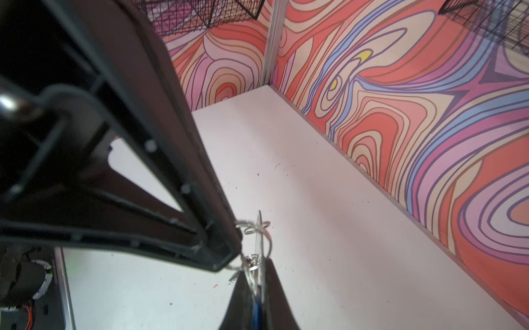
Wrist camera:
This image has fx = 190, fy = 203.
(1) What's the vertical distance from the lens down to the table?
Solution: About 43.2 centimetres.
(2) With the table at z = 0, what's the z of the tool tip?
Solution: About 32.7 centimetres.
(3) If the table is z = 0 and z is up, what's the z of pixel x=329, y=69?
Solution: About 15.7 centimetres.
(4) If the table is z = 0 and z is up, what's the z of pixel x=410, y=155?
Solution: About 10.5 centimetres.
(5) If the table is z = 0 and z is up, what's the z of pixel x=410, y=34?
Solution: About 30.0 centimetres.
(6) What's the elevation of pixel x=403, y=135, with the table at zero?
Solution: About 13.6 centimetres.
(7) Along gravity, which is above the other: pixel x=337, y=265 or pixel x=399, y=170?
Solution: Pixel x=399, y=170.
